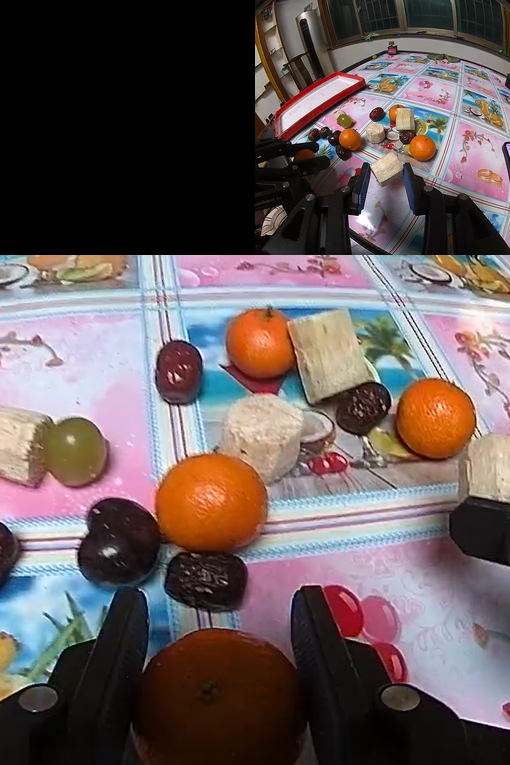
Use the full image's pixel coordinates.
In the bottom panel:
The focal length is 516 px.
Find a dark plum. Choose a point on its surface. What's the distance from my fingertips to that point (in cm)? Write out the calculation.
Where the fingertips would meet: pixel (216, 602), depth ≈ 13.1 cm
Dark plum: pixel (119, 541), depth ≈ 15.6 cm
Forward = object depth − fingertip depth = 15.6 − 13.1 = 2.5 cm
Right of the fingertips ≈ -3.0 cm
Down from the fingertips ≈ -1.2 cm
Total distance = √(forward² + right² + down²) = √(2.5² + (-3.0)² + (-1.2)²) = 4.1 cm
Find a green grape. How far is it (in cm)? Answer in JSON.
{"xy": [75, 450], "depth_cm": 17.9}
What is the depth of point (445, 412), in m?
0.199
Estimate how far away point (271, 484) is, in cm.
20.1
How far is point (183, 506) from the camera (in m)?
0.158
